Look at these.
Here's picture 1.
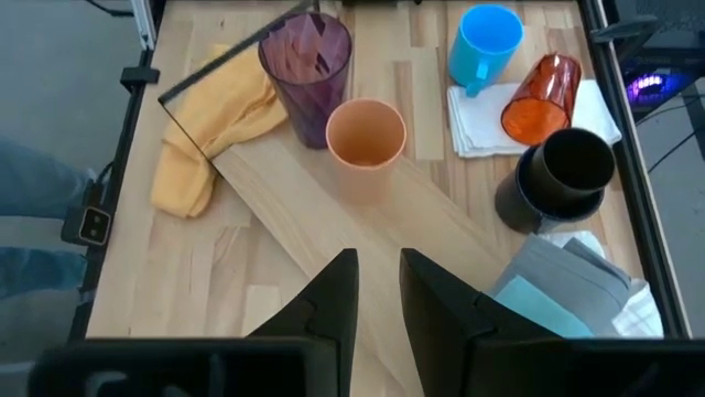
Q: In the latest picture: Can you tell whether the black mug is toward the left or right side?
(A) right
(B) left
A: A
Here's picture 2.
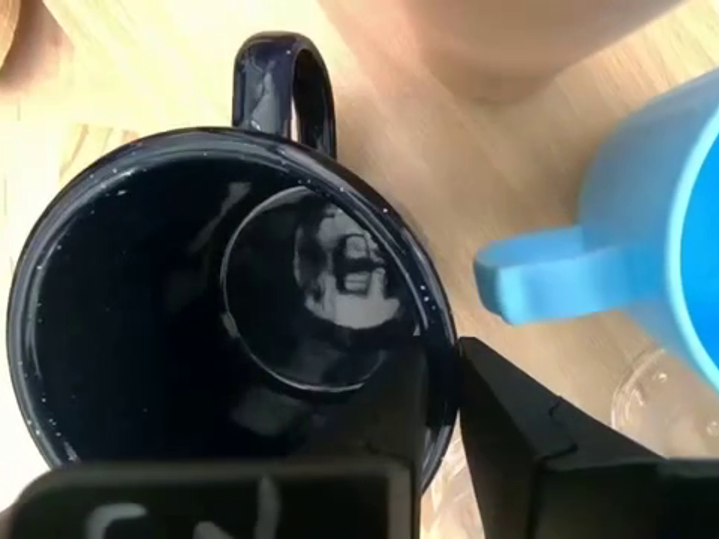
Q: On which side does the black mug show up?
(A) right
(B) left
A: B
